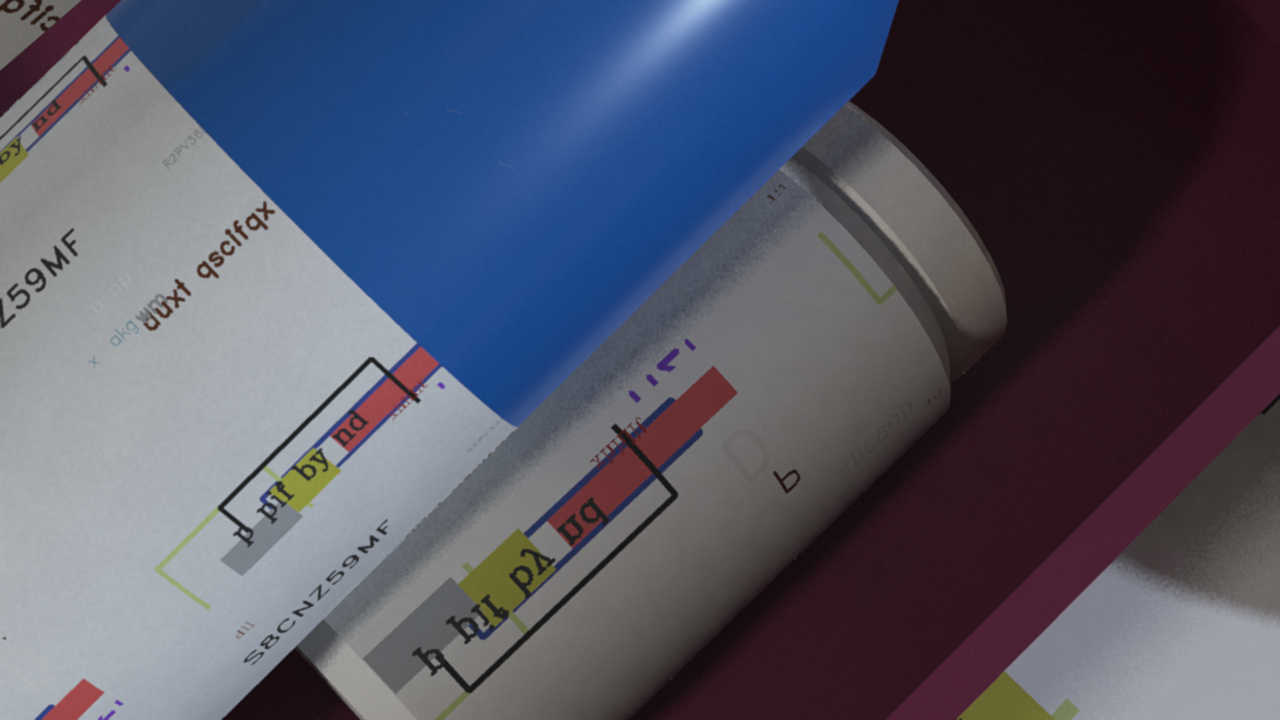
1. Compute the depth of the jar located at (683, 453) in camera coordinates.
~15.2 in
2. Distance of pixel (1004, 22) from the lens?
~19.1 in
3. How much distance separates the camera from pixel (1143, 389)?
~18.2 in
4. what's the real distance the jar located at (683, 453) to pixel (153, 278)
~4.3 in
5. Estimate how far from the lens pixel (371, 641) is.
~14.7 in
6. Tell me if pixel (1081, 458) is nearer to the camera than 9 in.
no
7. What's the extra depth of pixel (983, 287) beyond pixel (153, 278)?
~3.9 in
